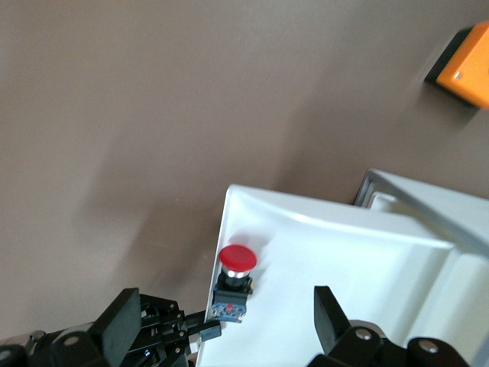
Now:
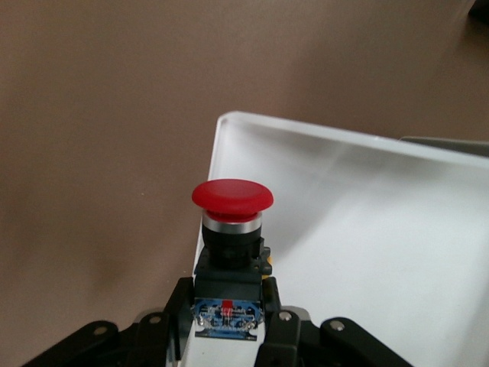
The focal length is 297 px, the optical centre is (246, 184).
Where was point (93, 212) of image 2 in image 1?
[142, 210]
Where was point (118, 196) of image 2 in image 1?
[160, 200]
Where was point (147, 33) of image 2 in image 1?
[185, 87]
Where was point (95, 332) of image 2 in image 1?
on the gripper
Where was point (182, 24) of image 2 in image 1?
[210, 82]
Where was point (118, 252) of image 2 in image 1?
[158, 239]
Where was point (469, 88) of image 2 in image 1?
[423, 134]
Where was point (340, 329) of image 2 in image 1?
on the gripper
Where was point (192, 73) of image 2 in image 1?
[216, 116]
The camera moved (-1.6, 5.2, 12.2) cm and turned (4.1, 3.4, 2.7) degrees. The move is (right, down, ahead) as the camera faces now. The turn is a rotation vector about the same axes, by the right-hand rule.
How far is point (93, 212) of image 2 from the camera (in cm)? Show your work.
Same point in image 1: (142, 210)
Lens distortion: small
Corrected for the turn = (142, 210) rotated by (-4.1, -3.4, -2.7) degrees = (123, 238)
Disparity in x = 123 - 93 = 30 px
Pixels from centre = 123 - 246 = -123 px
Depth = (focal length * move right - pixels from centre * move ahead) / disparity = (297 * (-1.6) - (-123) * 12.2) / 30 = (-475.2 - (-1500.6)) / 30 = 1025.4 / 30 = 34.2 cm
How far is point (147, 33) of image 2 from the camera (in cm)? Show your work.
Same point in image 1: (185, 87)
Lens distortion: small
Corrected for the turn = (185, 87) rotated by (-4.1, -3.4, -2.7) degrees = (164, 112)
Disparity in y = 112 - 33 = 79 px
Pixels from centre = 112 - 184 = -72 px
Depth = (focal length * move down - pixels from centre * move ahead) / disparity = (297 * 5.2 - (-72) * 12.2) / 79 = (1544.4 - (-878.4)) / 79 = 2422.8 / 79 = 30.7 cm
